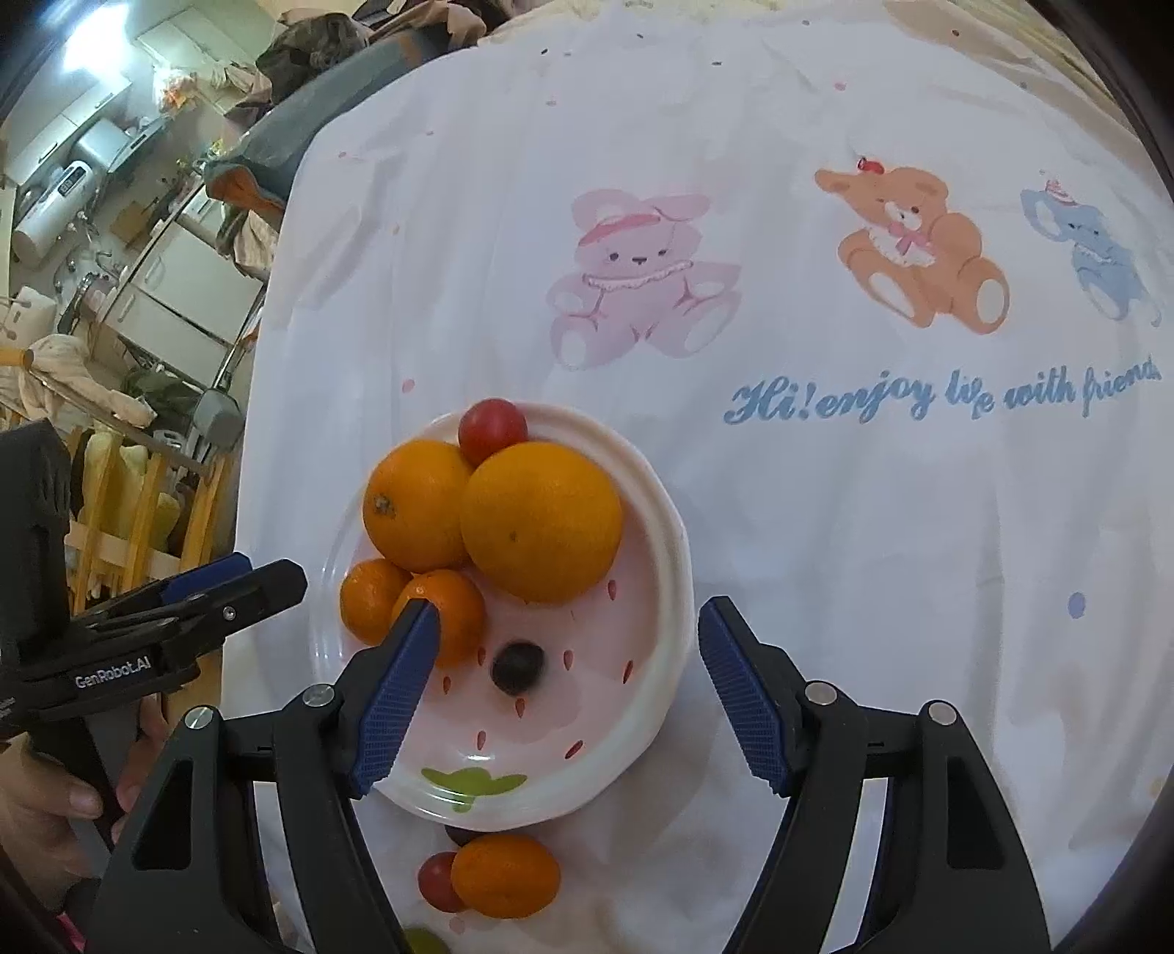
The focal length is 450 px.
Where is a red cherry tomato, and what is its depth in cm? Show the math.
Pixel: (494, 430)
Endpoints: (459, 444), (521, 411)
Apparent size = √((521 - 459)² + (444 - 411)²) = 70 px
Physical size ≈ 3.2 cm
Distance from the camera = focal length × physical size / apparent size = 450 × 3.2 / 70 = 20.6 cm
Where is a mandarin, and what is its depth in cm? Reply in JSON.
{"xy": [505, 875], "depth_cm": 12.7}
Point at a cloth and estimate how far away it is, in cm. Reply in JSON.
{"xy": [844, 514], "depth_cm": 14.7}
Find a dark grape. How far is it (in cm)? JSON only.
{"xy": [518, 666], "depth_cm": 18.6}
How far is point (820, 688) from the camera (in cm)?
7.4
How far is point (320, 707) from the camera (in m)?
0.070
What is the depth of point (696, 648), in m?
0.156
